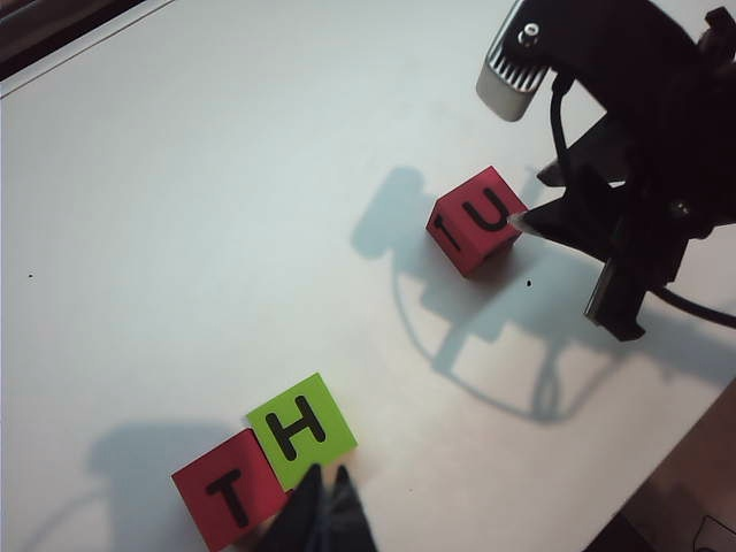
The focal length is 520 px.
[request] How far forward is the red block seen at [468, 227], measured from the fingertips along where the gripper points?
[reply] ~27.4 cm.
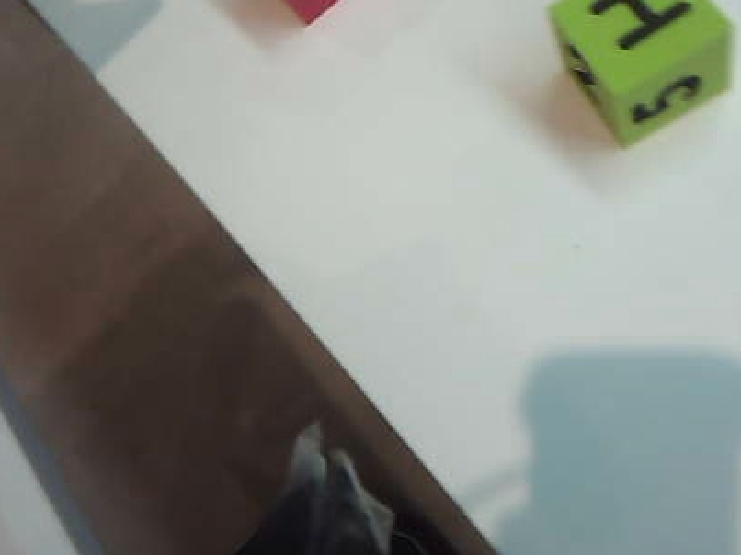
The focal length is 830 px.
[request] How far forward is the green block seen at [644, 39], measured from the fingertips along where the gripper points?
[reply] ~23.7 cm.
